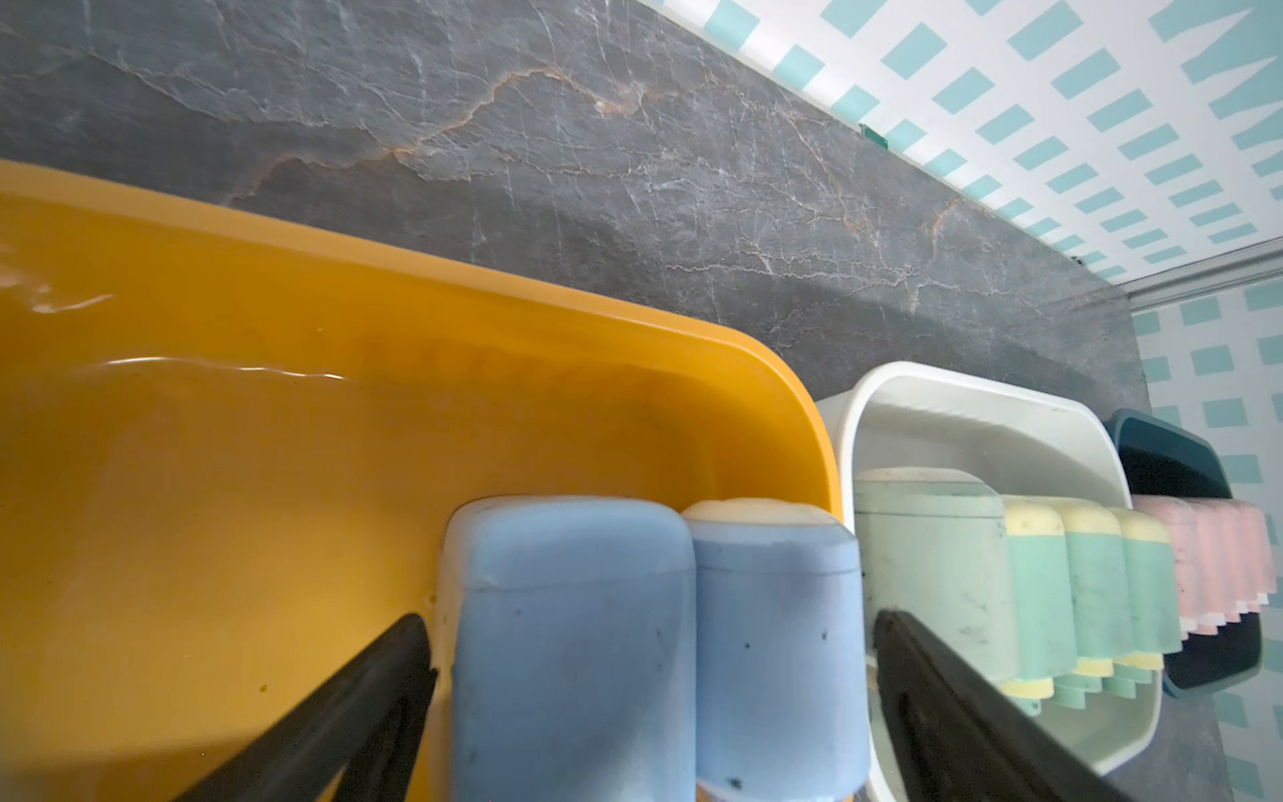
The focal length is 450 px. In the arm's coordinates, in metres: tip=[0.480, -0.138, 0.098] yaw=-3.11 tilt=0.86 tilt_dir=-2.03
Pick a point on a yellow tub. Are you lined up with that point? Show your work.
Yellow tub: pixel (269, 388)
Spot straight below the gripper: (643, 639)
Error right in the picture: about -0.088 m
Error up in the picture: about 0.060 m
Picture right, in the arm's axes = (cos(yaw), sin(yaw)) = (cos(-3.11), sin(-3.11)) = (-1.000, -0.032)
Picture up, in the arm's axes = (-sin(yaw), cos(yaw)) = (0.032, -1.000)
Move = error right * picture right + error up * picture up = -0.088 * (-1.000, -0.032) + 0.060 * (0.032, -1.000) = (0.090, -0.057) m
New position = tip + move = (0.480, -0.138) + (0.090, -0.057) = (0.570, -0.195) m
Length of the move = sqrt(0.090^2 + (-0.057)^2) = 0.107 m
Lined up (within 0.02 m)? 0.107 >= 0.02, so no
